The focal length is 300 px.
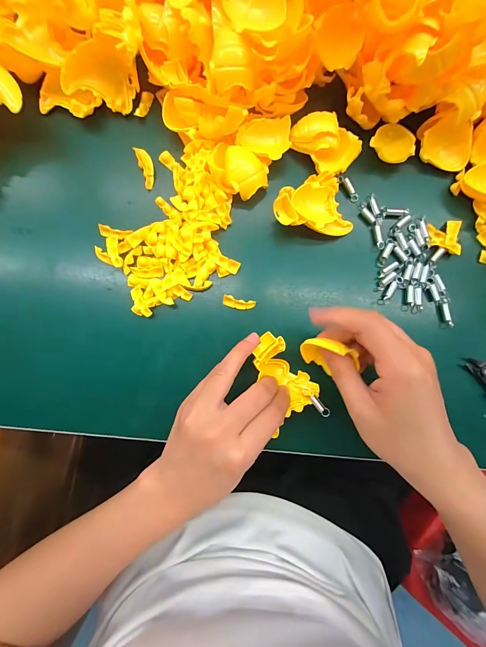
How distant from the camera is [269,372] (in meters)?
0.26

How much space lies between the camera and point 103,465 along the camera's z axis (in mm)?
501

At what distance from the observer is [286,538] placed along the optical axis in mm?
290

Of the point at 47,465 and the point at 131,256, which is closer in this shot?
the point at 131,256

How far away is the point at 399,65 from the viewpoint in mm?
220

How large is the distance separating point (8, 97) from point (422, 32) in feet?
1.03

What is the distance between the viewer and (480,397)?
0.888ft

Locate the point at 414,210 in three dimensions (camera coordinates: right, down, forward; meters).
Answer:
(0.175, -0.115, 0.304)

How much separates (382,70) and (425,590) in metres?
0.72

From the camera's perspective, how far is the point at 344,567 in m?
0.29

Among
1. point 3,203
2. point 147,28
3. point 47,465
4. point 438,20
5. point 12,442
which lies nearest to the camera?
point 438,20

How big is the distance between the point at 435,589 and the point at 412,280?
0.53 meters

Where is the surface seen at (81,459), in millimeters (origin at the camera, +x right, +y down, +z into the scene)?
(-252, 213, 465)

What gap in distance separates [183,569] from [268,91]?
0.43m

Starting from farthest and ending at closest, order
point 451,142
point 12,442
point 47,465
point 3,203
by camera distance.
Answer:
point 47,465 → point 12,442 → point 3,203 → point 451,142

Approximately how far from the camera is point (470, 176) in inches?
10.81

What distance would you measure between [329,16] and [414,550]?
71.9 cm

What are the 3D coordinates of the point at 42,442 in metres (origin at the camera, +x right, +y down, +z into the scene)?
(-0.255, 0.151, 0.379)

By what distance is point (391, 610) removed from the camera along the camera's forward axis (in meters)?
0.31

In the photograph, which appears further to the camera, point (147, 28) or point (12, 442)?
point (12, 442)

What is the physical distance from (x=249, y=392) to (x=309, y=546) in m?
0.19

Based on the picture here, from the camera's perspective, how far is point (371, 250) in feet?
0.94
